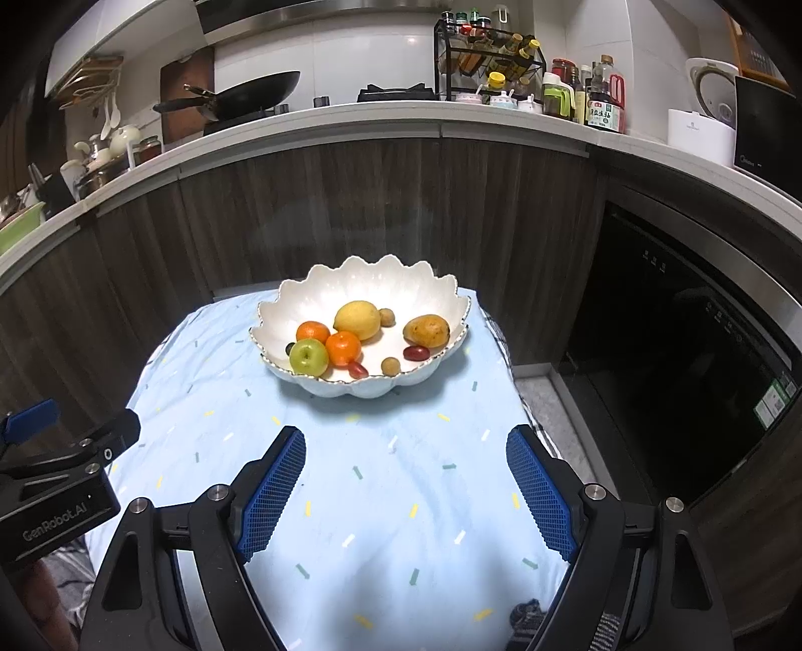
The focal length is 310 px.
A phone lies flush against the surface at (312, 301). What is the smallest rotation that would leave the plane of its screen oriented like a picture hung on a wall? 39°
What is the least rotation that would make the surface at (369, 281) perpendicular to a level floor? 44°
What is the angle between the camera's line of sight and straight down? 54°
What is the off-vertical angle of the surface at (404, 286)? 43°
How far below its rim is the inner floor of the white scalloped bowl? 2.4 inches
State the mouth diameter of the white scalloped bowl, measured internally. 10.6 inches
